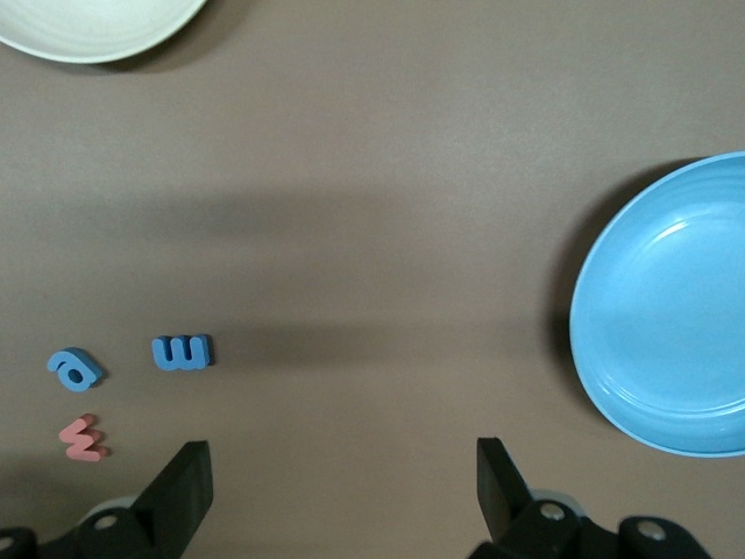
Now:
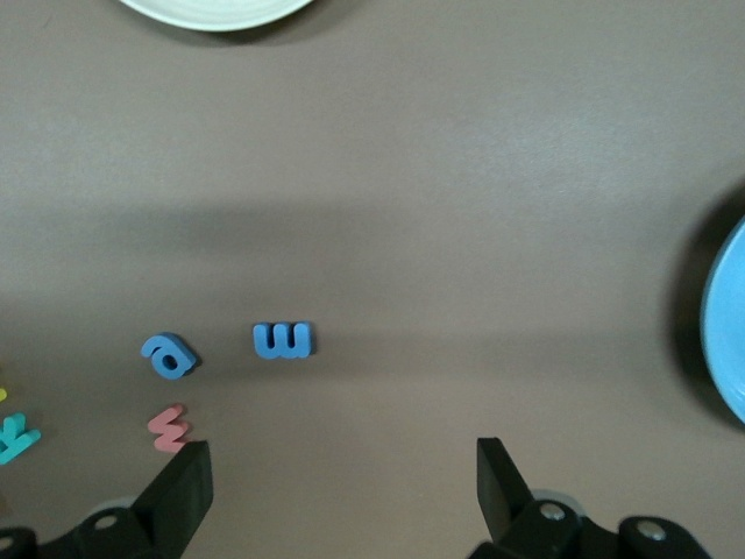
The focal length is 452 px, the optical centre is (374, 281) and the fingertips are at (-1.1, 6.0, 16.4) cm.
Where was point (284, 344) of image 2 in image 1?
[182, 356]
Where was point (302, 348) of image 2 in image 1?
[199, 360]
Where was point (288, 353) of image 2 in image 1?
[186, 365]
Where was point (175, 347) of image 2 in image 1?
[79, 362]
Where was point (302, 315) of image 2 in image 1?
[198, 329]
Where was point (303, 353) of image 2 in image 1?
[200, 364]
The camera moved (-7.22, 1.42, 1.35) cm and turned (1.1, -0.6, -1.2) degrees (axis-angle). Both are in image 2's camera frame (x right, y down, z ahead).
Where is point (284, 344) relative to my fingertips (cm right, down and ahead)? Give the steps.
Same point in image 1: (182, 356)
Lens distortion: small
Without the rotation = (182, 356) rotated by (-1.1, 0.6, 1.2) degrees = (185, 361)
Shift in x = 185 - 284 = -99 px
Pixels from centre = 185 - 374 = -189 px
Depth = (focal length · move right - pixels from centre · move ahead) / shift = (452 · (-7.22) - (-189) · 1.35) / (-99) = (-3263.44 - (-255.15)) / (-99) = -3008.29 / (-99) = 30.4 cm
Right of the camera = (x - centre x) · depth / focal length = (284 - 374) · 30.4 / 452 = -6.1 cm
Down from the camera = (y - centre y) · depth / focal length = (344 - 281) · 30.4 / 452 = 4.2 cm
From the fingertips = (right, down, depth) - fingertips = (-6.1, 4.2, 30.4) - (-1.1, 6.0, 16.4) = (-5.0, -1.8, 14.0) cm
Would closing now pinch that exact spot? no
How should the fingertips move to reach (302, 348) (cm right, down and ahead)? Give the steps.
Same point in image 1: (199, 360)
Lens distortion: small
Without the rotation = (199, 360) rotated by (-1.1, 0.6, 1.2) degrees = (202, 365)
Shift in x = 202 - 302 = -100 px
Pixels from centre = 202 - 374 = -172 px
Depth = (focal length · move right - pixels from centre · move ahead) / shift = (452 · (-7.22) - (-172) · 1.35) / (-100) = (-3263.44 - (-232.2)) / (-100) = -3031.24 / (-100) = 30.3 cm
Right of the camera = (x - centre x) · depth / focal length = (302 - 374) · 30.3 / 452 = -4.8 cm
Down from the camera = (y - centre y) · depth / focal length = (348 - 281) · 30.3 / 452 = 4.5 cm
From the fingertips = (right, down, depth) - fingertips = (-4.8, 4.5, 30.3) - (-1.1, 6.0, 16.4) = (-3.7, -1.5, 13.9) cm
Would closing now pinch that exact spot? no
